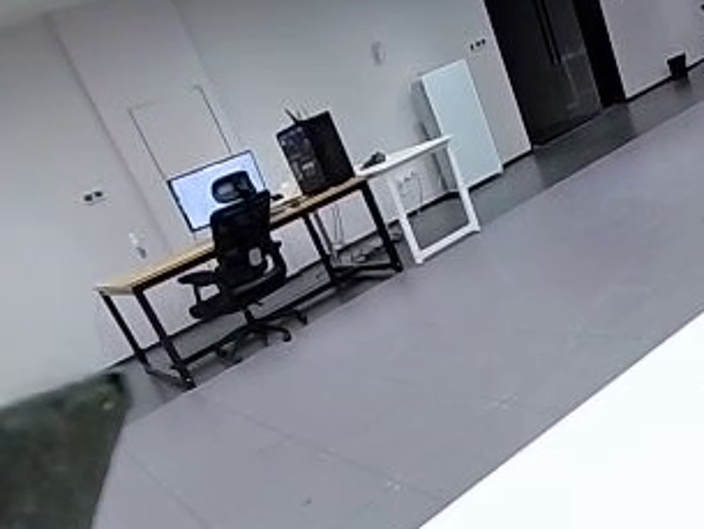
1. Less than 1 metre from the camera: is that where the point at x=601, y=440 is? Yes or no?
yes
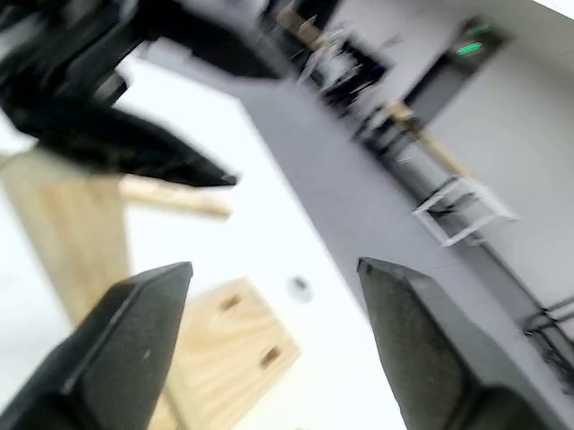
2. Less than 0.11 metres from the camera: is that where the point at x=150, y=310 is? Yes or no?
yes
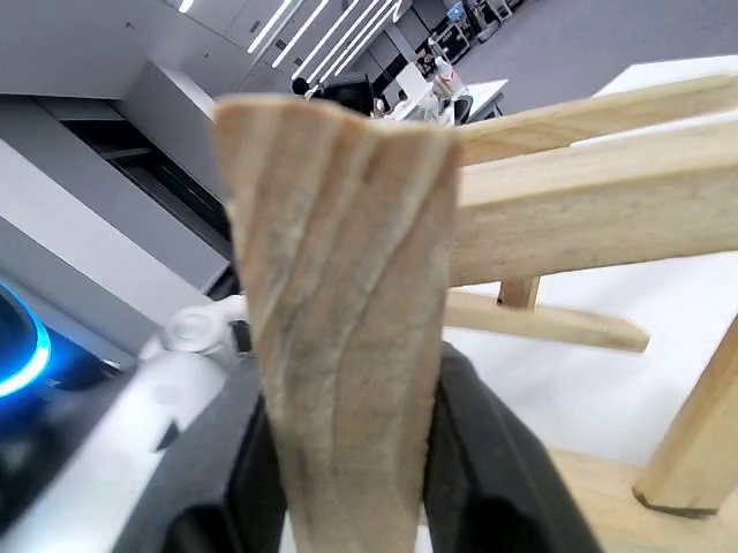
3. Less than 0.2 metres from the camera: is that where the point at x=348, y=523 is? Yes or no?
yes
